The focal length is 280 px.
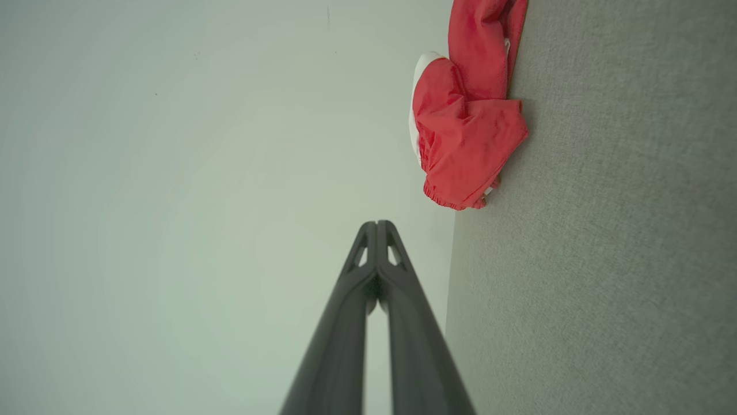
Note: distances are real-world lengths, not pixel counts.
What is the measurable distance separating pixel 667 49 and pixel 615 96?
0.092 feet

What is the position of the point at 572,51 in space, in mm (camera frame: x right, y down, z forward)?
(117, -86, 158)

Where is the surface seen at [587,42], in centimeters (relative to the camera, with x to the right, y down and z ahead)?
(11.8, -8.6, 14.8)

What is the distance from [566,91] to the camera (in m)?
0.165

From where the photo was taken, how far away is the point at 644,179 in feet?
0.417

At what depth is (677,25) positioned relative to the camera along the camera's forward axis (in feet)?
0.343

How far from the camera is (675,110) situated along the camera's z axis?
0.111m

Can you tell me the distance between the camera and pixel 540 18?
0.180 m

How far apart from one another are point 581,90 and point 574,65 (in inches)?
0.59

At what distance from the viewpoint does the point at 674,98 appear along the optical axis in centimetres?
11.1

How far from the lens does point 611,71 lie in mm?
136

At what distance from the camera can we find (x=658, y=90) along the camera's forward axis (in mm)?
116

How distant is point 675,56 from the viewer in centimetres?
10.8

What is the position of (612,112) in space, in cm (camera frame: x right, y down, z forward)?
(12.3, -4.6, 13.8)
